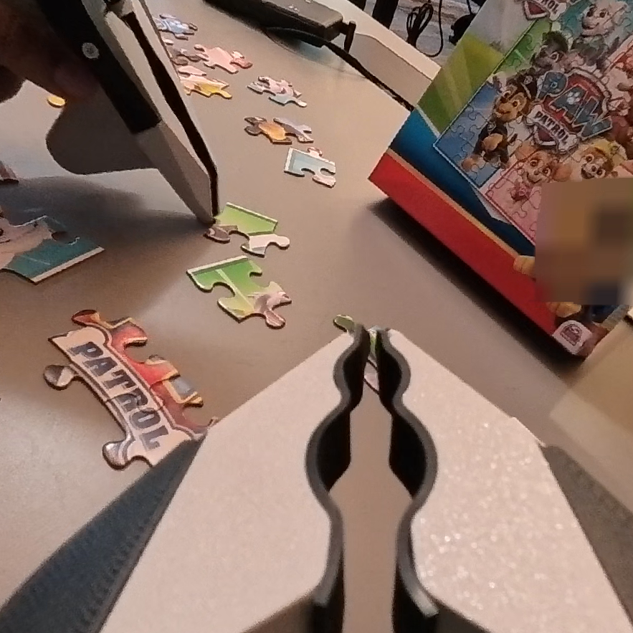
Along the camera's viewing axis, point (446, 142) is 36.4cm out.
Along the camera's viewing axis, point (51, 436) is 20.0cm out.
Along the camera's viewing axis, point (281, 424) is 9.8cm out.
